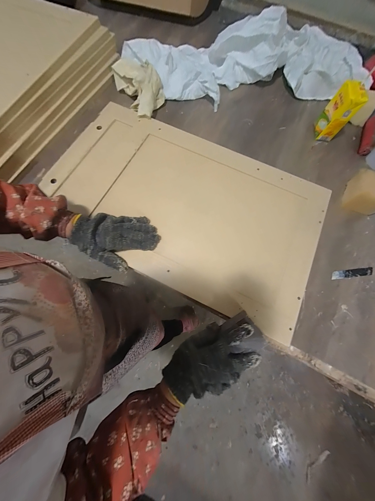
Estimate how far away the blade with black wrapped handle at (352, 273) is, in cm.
37.7
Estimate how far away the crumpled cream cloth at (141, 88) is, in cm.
47.0
